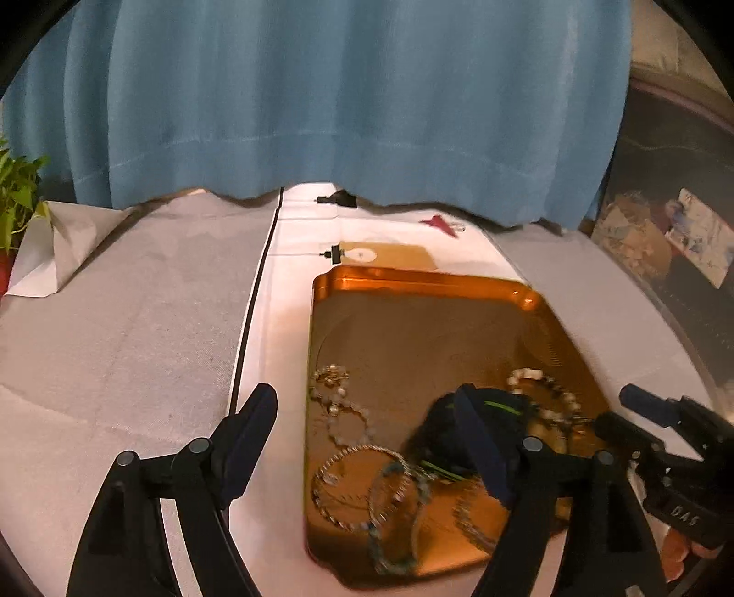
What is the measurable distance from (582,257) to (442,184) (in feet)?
1.057

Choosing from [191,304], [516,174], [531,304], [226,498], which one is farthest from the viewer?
[516,174]

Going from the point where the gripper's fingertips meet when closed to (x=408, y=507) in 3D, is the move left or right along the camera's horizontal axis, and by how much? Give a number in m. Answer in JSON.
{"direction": "right", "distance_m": 0.025}

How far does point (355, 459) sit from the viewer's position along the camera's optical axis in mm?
154

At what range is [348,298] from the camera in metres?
0.264

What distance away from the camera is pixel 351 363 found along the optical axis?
0.210m

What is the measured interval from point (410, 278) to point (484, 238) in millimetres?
203

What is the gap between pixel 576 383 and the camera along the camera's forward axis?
207 millimetres

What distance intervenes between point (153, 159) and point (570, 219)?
0.767m

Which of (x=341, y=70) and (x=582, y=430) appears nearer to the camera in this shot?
(x=582, y=430)

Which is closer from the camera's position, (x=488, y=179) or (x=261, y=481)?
(x=261, y=481)

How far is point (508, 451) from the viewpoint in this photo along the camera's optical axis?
6.9 centimetres

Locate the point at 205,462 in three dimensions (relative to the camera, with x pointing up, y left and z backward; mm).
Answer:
(-44, 47, -65)

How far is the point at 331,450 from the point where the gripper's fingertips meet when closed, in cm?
5.9

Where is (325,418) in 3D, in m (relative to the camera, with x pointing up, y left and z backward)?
(-0.069, 0.026, -0.172)

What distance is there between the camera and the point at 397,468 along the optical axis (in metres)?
0.151

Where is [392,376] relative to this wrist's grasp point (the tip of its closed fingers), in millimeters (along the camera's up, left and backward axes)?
(-13, -20, -75)

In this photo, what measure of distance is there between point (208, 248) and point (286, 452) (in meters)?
0.266

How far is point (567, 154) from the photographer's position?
0.354 m

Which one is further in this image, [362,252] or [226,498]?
[362,252]

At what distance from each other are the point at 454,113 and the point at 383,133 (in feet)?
0.368

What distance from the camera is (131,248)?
29.4 centimetres

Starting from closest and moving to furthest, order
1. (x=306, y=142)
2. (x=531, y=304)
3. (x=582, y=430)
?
1. (x=582, y=430)
2. (x=531, y=304)
3. (x=306, y=142)

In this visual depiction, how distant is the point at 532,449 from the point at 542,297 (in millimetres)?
267

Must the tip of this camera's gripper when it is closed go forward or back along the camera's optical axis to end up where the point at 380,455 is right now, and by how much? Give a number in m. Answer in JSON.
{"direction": "forward", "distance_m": 0.027}

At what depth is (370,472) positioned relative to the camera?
0.488 feet

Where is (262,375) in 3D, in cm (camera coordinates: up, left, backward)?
(-4.7, 7.4, -19.2)
